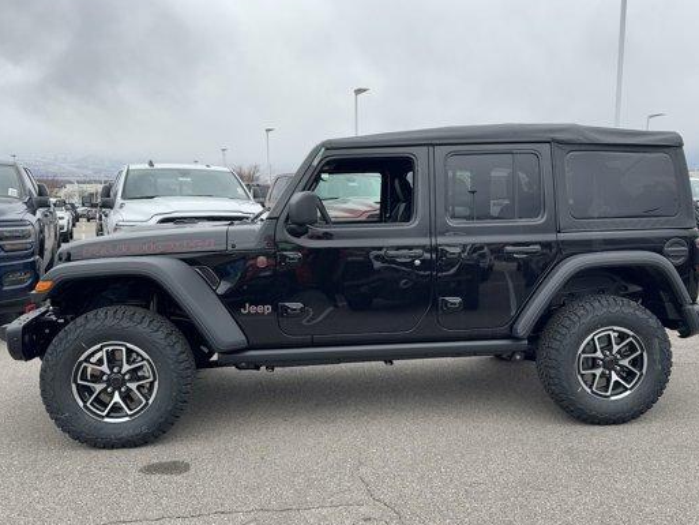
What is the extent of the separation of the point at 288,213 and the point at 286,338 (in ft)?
2.56

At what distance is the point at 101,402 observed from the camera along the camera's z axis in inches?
156

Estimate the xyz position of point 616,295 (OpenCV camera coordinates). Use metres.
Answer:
(1.82, 0.22, 4.39)

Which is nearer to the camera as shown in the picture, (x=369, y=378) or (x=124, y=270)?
(x=124, y=270)

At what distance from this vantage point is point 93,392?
154 inches

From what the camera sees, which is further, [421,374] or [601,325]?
[421,374]

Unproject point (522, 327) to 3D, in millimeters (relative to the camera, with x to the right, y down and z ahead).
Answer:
(1084, 410, 4048)

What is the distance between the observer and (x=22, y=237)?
6.64 m

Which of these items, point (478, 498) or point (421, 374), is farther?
point (421, 374)

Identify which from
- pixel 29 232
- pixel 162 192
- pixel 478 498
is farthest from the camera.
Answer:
pixel 162 192

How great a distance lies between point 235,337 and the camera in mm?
3947

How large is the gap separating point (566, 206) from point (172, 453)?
285 cm

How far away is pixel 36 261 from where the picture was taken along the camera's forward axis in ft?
22.4

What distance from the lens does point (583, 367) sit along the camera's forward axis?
413 cm

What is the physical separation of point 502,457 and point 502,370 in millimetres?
1860

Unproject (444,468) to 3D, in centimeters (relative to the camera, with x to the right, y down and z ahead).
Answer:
(52, 113, 355)

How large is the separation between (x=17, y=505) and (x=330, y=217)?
7.48 ft

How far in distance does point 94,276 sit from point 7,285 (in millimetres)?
3151

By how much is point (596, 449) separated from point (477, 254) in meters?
1.34

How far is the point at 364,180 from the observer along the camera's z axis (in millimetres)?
4480

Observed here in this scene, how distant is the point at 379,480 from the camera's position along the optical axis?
343 centimetres

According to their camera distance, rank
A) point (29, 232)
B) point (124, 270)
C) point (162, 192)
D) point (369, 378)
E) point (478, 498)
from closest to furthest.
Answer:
point (478, 498) < point (124, 270) < point (369, 378) < point (29, 232) < point (162, 192)

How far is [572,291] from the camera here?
4.31 metres
